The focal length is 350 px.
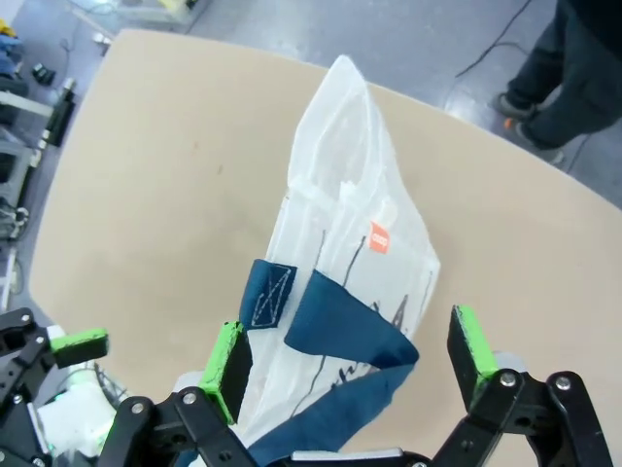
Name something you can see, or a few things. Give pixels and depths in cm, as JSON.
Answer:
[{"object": "handles", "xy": [340, 332], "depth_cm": 19.5}]

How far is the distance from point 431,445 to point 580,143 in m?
1.367

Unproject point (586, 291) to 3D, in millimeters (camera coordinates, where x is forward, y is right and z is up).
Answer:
(369, 372, -68)

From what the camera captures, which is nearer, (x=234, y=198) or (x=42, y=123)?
(x=234, y=198)

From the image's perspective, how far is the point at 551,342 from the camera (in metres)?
0.379

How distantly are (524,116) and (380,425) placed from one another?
1207mm

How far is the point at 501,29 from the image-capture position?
120.0 cm

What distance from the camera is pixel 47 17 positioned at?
5.938 ft

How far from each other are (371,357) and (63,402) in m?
0.783

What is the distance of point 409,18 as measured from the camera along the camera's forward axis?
128.3 centimetres

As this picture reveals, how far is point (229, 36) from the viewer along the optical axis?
145.6 centimetres

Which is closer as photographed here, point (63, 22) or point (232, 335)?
point (232, 335)

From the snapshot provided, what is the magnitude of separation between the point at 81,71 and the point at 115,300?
1965 millimetres

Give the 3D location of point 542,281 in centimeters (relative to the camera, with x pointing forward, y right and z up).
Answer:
(38.5, 30.0, -5.3)

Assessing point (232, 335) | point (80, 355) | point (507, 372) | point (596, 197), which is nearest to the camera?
point (507, 372)

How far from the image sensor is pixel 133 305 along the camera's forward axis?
0.512 meters

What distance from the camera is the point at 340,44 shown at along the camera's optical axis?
1.344 meters

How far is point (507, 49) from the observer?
1.196 metres
